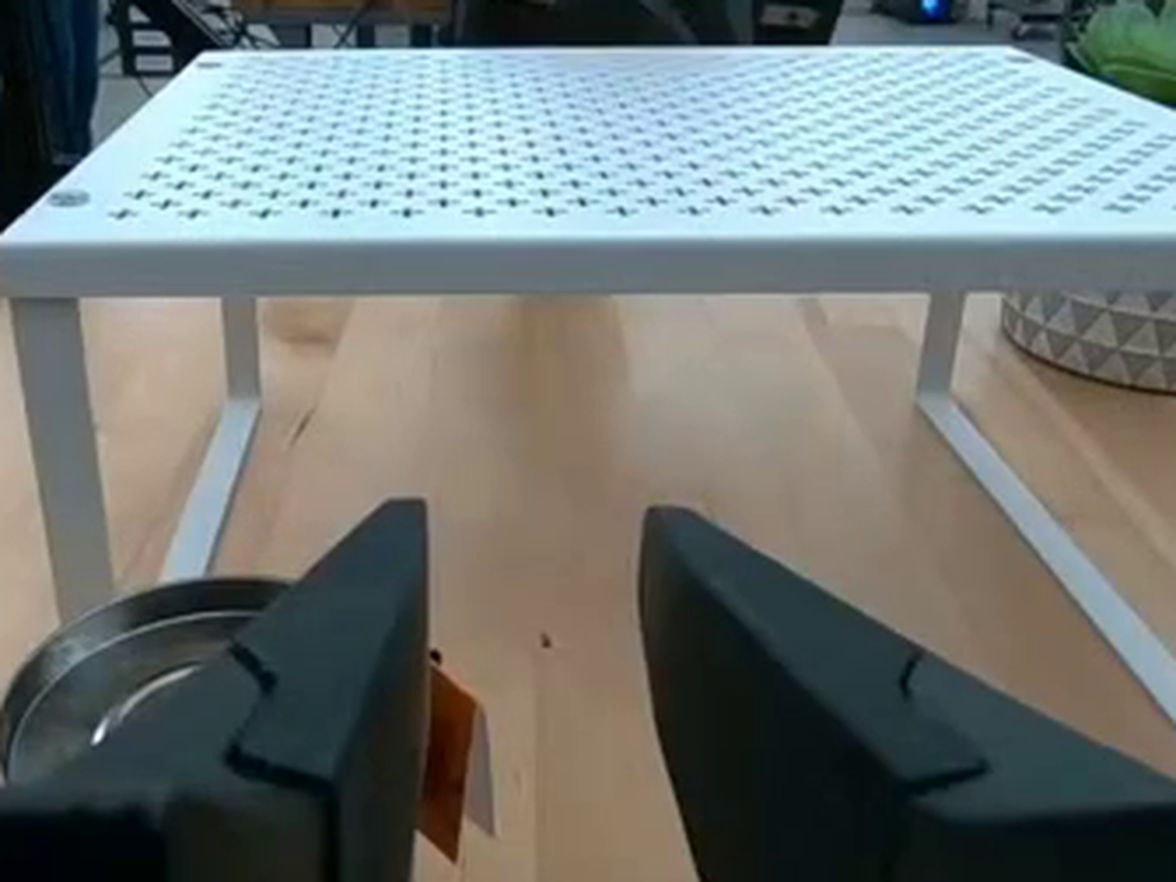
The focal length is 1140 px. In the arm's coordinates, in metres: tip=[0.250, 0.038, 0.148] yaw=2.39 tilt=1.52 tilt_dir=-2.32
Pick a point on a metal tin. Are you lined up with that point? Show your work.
Metal tin: pixel (145, 642)
Where the gripper would land if it went straight down: below the image
Offset right in the image ≈ -0.071 m
Offset up in the image ≈ 0.090 m
Image right, in the arm's axes = (cos(yaw), sin(yaw)) = (cos(2.39), sin(2.39)) = (-0.731, 0.683)
Image up, in the arm's axes = (-sin(yaw), cos(yaw)) = (-0.683, -0.731)
Move = offset right × image right + offset up × image up = -0.071 × (-0.731, 0.683) + 0.090 × (-0.683, -0.731) = (-0.010, -0.114) m
New position = tip + move = (0.250, 0.038) + (-0.010, -0.114) = (0.240, -0.076) m
Distance to move = √((-0.010)² + (-0.114)²) = 0.114 m
Lined up (within 0.02 m)? 0.114 ≥ 0.02, so no
